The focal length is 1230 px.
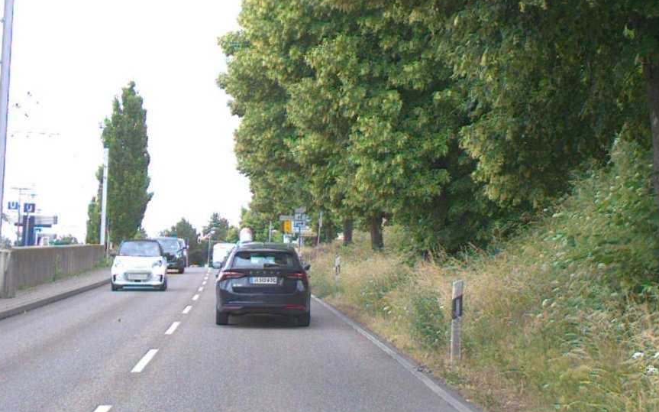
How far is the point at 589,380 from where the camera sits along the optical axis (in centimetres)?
1127

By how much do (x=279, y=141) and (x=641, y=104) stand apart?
27734 millimetres

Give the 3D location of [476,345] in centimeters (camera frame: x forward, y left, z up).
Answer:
(1572, -186, -169)

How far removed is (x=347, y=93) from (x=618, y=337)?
14231 mm

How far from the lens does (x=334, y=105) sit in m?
25.9

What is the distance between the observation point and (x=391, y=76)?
25786mm

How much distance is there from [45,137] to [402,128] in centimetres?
2894

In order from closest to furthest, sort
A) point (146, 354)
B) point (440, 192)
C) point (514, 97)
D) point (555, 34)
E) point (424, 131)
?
point (555, 34)
point (514, 97)
point (146, 354)
point (424, 131)
point (440, 192)

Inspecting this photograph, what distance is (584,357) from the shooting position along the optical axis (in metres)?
11.0

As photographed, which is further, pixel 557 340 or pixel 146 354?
pixel 146 354

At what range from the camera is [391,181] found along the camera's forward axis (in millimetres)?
25010

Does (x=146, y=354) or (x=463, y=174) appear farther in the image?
(x=463, y=174)

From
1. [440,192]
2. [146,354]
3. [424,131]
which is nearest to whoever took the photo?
[146,354]

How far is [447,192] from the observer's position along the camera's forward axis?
2830 cm

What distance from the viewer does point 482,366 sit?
14.5m

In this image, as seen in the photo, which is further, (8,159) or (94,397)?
(8,159)

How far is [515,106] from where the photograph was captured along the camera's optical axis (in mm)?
14929

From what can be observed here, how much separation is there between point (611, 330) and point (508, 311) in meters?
4.53

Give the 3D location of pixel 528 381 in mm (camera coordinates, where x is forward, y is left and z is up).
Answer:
(12997, -2080, -1758)

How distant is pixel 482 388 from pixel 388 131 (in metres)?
12.6

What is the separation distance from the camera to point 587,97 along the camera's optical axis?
15753 mm

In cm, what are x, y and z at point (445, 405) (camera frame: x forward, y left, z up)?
(1185, -111, -182)

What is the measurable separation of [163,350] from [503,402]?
6650 millimetres
